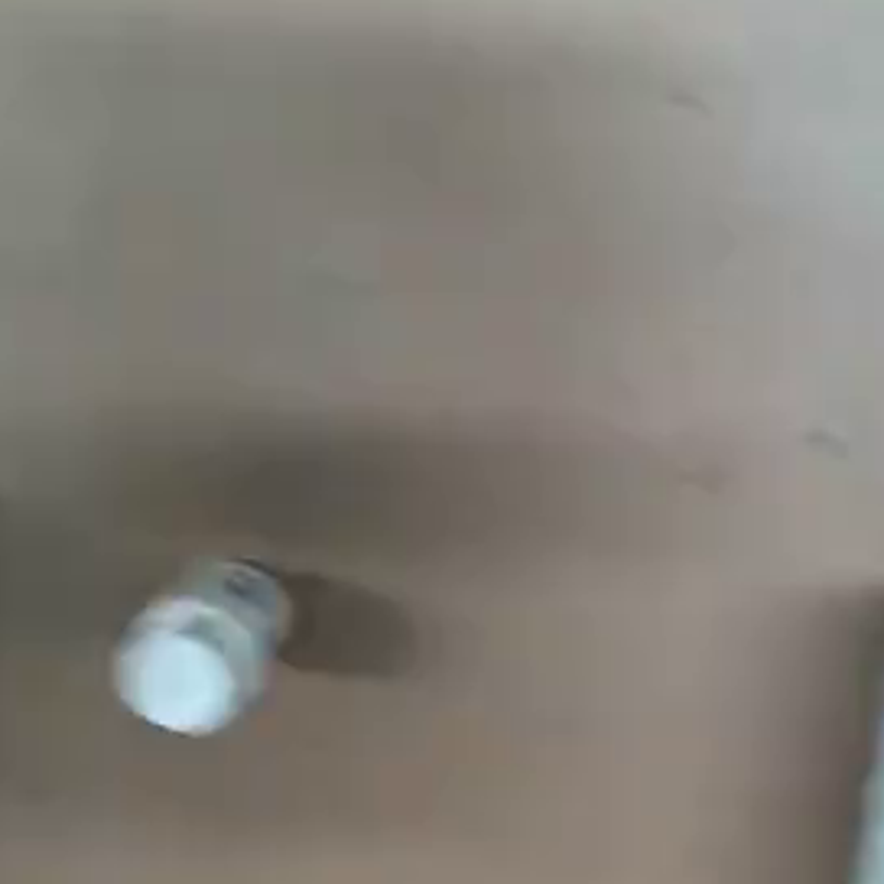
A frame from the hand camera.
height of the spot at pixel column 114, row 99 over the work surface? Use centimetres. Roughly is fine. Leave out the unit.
0

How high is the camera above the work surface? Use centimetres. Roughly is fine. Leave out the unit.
36

